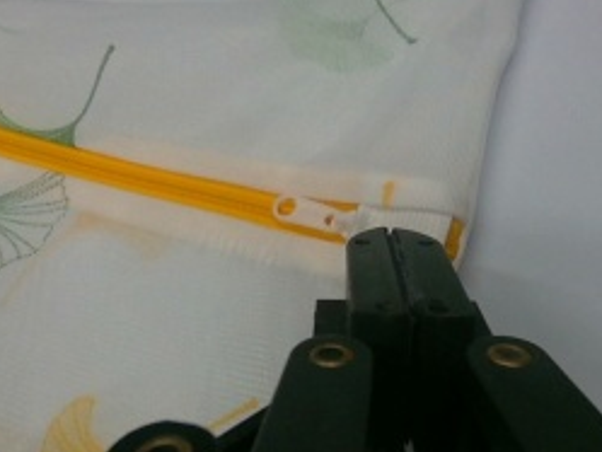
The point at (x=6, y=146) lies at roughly 20 cm from the camera.
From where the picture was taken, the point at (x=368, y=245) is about 10 cm away.
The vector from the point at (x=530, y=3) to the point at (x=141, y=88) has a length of 14 cm.
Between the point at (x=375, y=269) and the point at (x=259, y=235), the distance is 7 cm.
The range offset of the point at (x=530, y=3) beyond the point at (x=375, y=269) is 8 cm.
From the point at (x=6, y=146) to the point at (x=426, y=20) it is 16 cm.
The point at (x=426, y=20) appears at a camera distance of 17 cm.
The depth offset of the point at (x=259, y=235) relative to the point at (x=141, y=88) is -5 cm.
